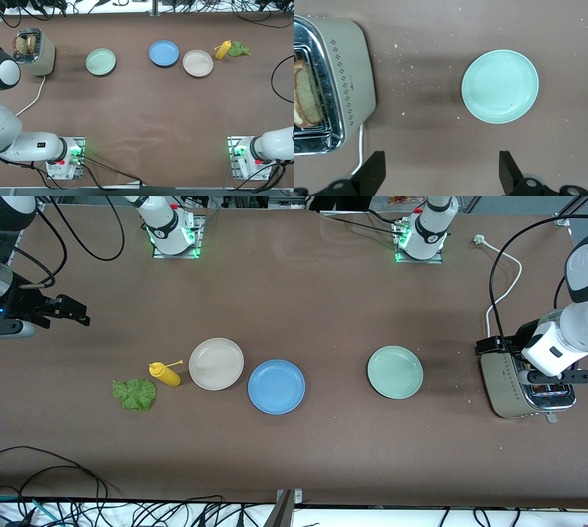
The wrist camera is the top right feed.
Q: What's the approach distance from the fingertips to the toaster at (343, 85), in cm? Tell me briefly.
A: The approach depth from the fingertips to the toaster at (343, 85) is about 19.1 cm.
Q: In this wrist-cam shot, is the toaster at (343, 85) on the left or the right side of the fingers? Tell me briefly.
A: To center on the toaster at (343, 85), the arm must translate left.
